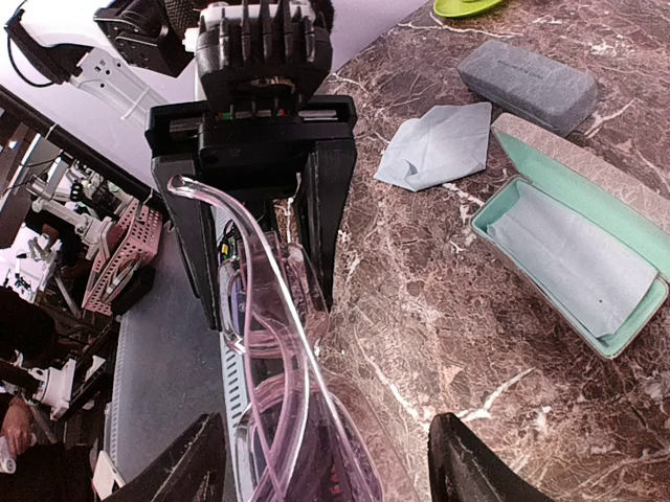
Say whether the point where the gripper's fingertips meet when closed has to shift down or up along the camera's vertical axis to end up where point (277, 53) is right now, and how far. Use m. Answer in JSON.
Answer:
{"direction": "up", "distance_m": 0.101}

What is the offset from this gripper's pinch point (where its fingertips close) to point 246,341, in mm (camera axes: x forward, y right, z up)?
(31, -29, 20)

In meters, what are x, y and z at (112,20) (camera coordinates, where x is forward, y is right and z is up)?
(0.185, -0.149, 0.162)

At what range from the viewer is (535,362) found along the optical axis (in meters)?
0.211

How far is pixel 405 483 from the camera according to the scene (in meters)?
0.225

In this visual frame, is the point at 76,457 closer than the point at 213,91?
No

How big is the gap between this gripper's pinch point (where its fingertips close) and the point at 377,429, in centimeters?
19.7

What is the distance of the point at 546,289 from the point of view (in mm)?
215

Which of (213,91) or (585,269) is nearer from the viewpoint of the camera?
(213,91)

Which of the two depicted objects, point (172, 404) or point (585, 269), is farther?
point (172, 404)

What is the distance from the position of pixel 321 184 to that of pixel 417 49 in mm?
466

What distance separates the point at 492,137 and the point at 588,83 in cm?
11.6

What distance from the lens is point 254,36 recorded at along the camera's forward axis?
75 mm

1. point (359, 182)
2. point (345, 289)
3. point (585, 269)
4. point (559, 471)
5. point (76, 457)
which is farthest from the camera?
point (76, 457)

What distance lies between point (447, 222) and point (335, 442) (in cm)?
26.4

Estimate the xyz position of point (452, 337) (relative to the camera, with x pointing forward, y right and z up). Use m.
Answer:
(0.263, 0.099, -0.067)

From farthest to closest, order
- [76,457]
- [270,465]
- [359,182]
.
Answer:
[76,457] → [359,182] → [270,465]

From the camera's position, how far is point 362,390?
0.290 m

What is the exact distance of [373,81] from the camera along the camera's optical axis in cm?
52.2

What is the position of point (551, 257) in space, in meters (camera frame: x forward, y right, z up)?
(0.233, 0.169, -0.004)

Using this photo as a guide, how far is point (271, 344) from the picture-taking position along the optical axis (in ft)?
0.401

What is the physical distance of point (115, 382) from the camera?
61.9 cm

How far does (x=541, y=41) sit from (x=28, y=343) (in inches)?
116.34

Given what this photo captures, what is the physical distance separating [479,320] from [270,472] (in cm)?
22.1

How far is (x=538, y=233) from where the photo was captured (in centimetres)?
24.7

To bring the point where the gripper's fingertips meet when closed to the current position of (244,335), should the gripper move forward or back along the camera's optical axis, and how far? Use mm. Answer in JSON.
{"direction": "forward", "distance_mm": 33}

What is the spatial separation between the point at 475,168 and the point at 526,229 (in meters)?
0.088
